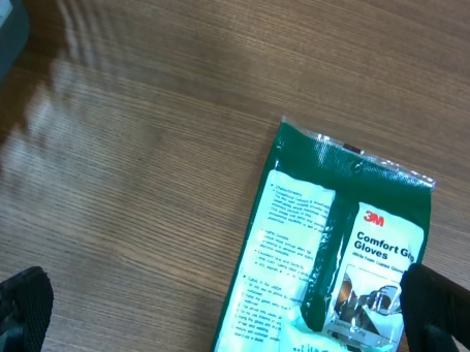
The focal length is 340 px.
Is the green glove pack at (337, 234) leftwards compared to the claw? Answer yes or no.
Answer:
no
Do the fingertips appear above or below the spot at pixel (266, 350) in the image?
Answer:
above
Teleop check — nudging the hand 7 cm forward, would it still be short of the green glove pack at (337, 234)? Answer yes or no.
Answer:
yes
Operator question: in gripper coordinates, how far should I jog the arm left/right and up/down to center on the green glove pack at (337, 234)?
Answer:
right: 8.0 cm, down: 7.8 cm
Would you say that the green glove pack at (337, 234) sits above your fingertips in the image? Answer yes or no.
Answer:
yes
